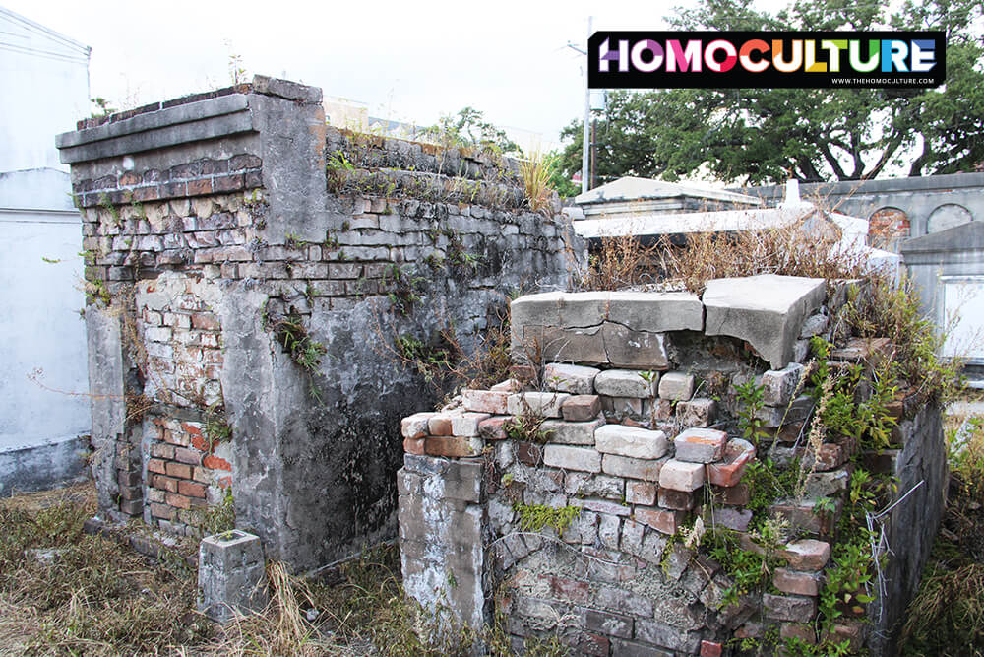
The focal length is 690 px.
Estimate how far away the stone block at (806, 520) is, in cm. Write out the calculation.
Edge pixels: (770, 511), (841, 511)
Real size ≈ 28.2 cm
Size in the image = 841 - 770 = 71 px
Distance from the camera = focal length * real size / size in the image = 690 * 28.2 / 71 = 274.1 cm
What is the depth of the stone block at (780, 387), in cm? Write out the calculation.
Edge pixels: (760, 380), (802, 379)
Real size ≈ 17.2 cm
Size in the image = sqrt((802 - 760)^2 + (380 - 379)^2) = 42 px
Distance from the camera = focal length * real size / size in the image = 690 * 17.2 / 42 = 282.6 cm
